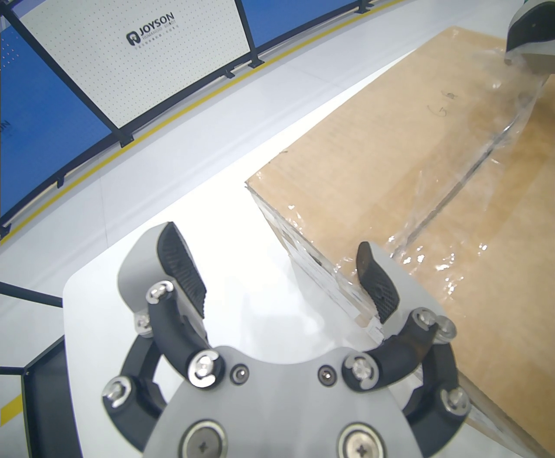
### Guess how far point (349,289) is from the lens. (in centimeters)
Maybe 13.4 cm.

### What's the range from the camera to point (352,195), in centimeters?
Estimated at 14.2 cm.

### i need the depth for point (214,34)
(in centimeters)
Point (214,34) sits about 173.1 cm away.

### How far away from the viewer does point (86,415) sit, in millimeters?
Its depth is about 258 mm.

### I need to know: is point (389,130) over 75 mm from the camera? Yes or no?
yes

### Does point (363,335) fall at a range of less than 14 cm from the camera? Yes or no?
no

